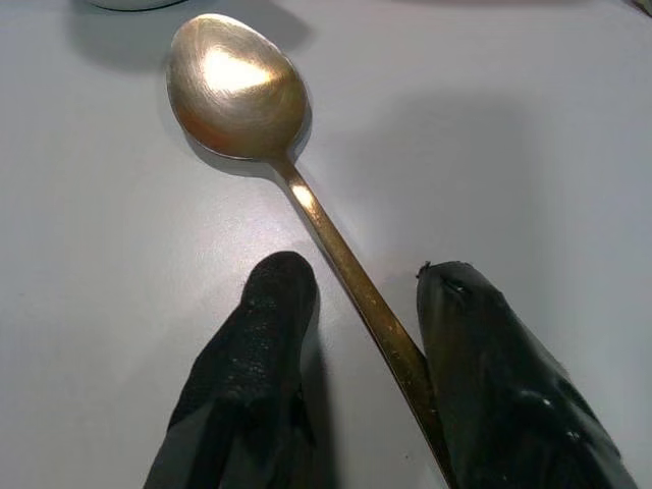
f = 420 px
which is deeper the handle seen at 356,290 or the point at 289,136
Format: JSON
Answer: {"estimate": "point at 289,136"}
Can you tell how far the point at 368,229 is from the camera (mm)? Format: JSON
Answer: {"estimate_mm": 115}
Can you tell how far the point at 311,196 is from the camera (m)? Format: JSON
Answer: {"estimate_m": 0.113}
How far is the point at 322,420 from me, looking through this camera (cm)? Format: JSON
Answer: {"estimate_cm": 9.8}
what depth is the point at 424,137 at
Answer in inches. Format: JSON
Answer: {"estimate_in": 5.0}
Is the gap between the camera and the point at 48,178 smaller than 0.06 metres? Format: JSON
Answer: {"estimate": false}
